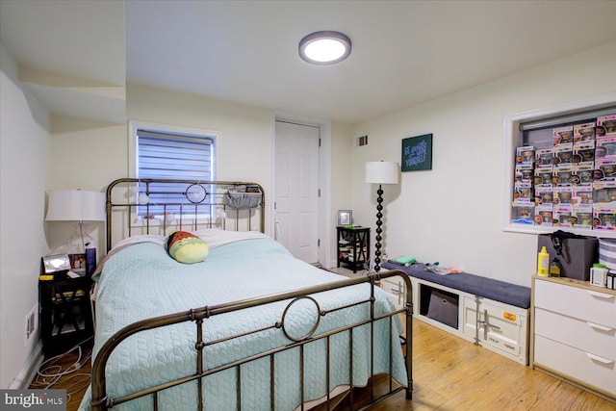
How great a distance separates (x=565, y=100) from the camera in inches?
89.6

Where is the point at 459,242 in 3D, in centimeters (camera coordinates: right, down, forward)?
(162, 39, 300)

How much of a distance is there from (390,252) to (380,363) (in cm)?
228

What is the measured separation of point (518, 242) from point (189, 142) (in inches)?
138

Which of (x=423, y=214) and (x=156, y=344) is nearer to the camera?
(x=156, y=344)

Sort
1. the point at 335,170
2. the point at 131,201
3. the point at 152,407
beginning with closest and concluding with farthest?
the point at 152,407 → the point at 131,201 → the point at 335,170

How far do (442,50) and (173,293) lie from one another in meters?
2.56

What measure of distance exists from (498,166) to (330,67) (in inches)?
71.9

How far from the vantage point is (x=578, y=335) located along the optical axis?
1.83 metres

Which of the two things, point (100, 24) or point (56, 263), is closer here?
point (100, 24)

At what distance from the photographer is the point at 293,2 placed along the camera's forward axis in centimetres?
166

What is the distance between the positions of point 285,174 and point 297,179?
22cm

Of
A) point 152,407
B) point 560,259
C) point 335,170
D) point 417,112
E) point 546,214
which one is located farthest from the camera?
point 335,170

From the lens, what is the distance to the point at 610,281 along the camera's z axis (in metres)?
1.74

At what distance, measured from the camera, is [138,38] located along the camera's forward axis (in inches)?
80.1

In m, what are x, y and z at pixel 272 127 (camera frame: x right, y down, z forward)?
(-0.46, -1.02, 3.69)

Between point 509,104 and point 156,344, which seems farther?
point 509,104

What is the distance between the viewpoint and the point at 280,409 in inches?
50.3

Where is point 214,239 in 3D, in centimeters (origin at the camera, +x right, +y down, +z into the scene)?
(-92, 33, 277)

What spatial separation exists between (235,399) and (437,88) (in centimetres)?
315

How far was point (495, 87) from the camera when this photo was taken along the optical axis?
8.87 feet

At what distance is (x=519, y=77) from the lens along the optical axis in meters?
2.54

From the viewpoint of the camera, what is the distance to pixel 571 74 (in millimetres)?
2252
